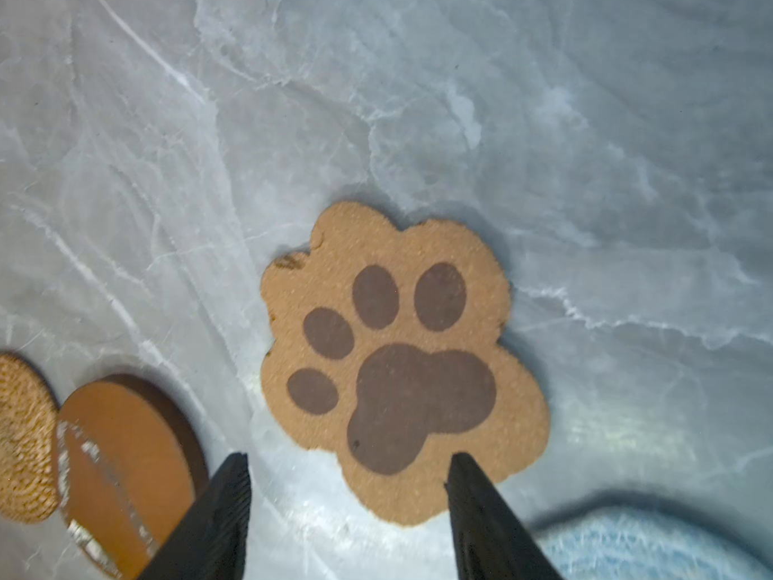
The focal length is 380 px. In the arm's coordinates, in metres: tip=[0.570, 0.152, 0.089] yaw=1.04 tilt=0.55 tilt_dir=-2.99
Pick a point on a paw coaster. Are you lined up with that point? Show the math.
Paw coaster: pixel (403, 362)
Spot straight below the gripper: (407, 381)
Error right in the picture ≈ -0.002 m
Error up in the picture ≈ 0.007 m
Picture right, in the arm's axes = (cos(yaw), sin(yaw)) = (cos(1.04), sin(1.04)) = (0.506, 0.862)
Picture up, in the arm's axes = (-sin(yaw), cos(yaw)) = (-0.862, 0.506)
Move = error right × picture right + error up × picture up = -0.002 × (0.506, 0.862) + 0.007 × (-0.862, 0.506) = (-0.007, 0.002) m
Goal = tip + move = (0.570, 0.152) + (-0.007, 0.002) = (0.563, 0.154) m
Distance to move = √((-0.007)² + 0.002²) = 0.007 m
Lined up (within 0.02 m)? 0.007 < 0.02, so yes
